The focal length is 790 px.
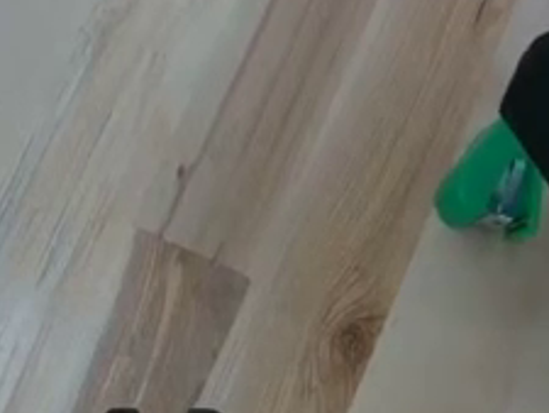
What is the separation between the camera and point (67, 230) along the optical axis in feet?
0.82

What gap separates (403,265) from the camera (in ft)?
0.89

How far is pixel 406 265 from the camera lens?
0.888 ft

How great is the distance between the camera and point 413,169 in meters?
0.28

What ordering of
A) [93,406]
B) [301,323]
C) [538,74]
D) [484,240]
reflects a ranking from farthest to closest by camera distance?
[484,240] > [301,323] > [93,406] > [538,74]

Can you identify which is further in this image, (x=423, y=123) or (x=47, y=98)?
(x=423, y=123)

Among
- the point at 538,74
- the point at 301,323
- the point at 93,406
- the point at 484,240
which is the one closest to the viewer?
the point at 538,74

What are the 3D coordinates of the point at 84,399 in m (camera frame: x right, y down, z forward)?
(-0.058, 0.060, 0.236)

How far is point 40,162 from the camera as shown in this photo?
0.26m

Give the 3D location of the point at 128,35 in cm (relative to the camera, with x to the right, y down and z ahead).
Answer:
(-5.1, -5.9, 27.7)

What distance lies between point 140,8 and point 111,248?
8.6 centimetres

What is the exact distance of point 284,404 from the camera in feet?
0.81

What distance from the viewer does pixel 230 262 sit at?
0.26 meters

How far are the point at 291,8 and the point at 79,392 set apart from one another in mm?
151

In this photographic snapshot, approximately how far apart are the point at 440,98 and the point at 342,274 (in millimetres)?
71

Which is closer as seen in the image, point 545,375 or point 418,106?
point 545,375

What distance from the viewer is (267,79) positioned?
28.2 cm

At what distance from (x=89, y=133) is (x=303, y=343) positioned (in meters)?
0.10

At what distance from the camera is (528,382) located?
0.874 feet

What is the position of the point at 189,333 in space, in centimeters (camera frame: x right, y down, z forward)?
(-2.7, 4.0, 24.9)

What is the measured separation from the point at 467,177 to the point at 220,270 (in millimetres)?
82

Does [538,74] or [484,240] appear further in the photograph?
[484,240]

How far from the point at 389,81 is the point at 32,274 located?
0.14m
